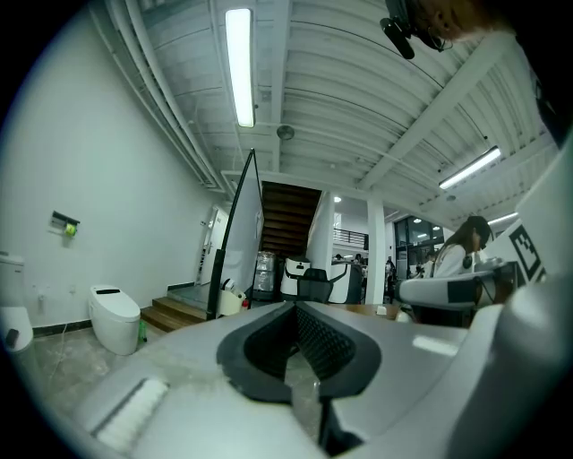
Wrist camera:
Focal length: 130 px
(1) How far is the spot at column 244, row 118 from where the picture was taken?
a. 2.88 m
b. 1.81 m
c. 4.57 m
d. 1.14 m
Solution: d
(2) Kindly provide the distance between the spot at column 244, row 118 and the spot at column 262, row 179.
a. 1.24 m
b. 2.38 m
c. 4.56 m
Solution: a
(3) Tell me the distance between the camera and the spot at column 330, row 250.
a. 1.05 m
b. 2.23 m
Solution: b
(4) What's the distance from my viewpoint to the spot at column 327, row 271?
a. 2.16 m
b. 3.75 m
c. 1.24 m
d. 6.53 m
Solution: a
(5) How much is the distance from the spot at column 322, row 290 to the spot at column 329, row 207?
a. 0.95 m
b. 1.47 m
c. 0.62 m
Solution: b
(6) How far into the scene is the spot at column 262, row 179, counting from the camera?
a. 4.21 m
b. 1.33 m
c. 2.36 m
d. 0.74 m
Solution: c
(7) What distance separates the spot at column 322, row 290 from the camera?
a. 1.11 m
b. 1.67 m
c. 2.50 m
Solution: b
